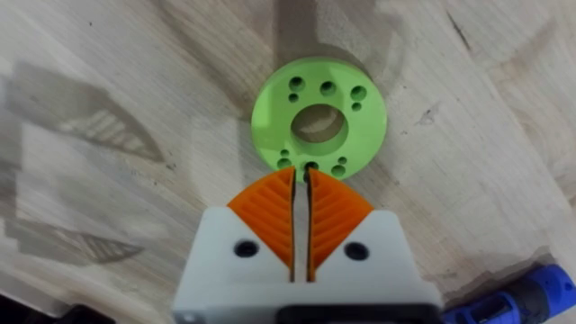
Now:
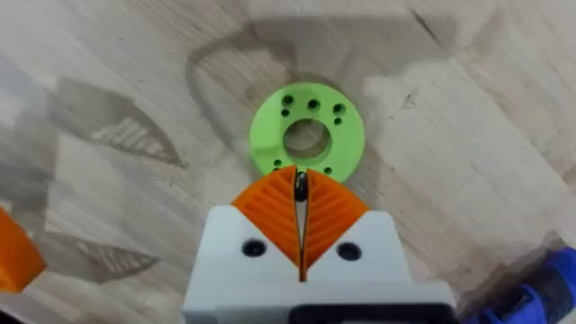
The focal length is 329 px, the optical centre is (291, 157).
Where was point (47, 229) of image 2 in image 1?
[19, 217]
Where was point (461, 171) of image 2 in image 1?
[467, 189]
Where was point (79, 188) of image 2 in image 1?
[52, 180]
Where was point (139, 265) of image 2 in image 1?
[121, 253]
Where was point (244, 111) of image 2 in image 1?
[239, 114]
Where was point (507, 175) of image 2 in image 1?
[514, 195]
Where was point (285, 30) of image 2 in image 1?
[294, 26]
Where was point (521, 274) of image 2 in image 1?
[504, 280]
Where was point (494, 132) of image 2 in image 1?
[511, 154]
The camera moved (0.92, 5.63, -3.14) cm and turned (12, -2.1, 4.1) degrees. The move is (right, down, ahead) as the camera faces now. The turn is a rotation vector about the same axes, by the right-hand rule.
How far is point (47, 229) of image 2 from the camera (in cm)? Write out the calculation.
Same point in image 1: (19, 217)
Lens distortion: small
Without the rotation = (19, 217) rotated by (-12, 2.1, -4.1) degrees = (29, 309)
Disparity in y = 309 - 229 = 80 px
Pixels from centre = 309 - 157 = 152 px
Depth = (focal length * move down - pixels from centre * move ahead) / disparity = (329 * 5.63 - 152 * (-3.14)) / 80 = (1852.27 - (-477.28)) / 80 = 2329.55 / 80 = 29.1 cm
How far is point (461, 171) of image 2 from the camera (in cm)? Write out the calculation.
Same point in image 1: (467, 189)
Lens distortion: small
Without the rotation = (467, 189) rotated by (-12, 2.1, -4.1) degrees = (495, 248)
Disparity in y = 248 - 171 = 77 px
Pixels from centre = 248 - 157 = 91 px
Depth = (focal length * move down - pixels from centre * move ahead) / disparity = (329 * 5.63 - 91 * (-3.14)) / 77 = (1852.27 - (-285.74)) / 77 = 2138.01 / 77 = 27.8 cm
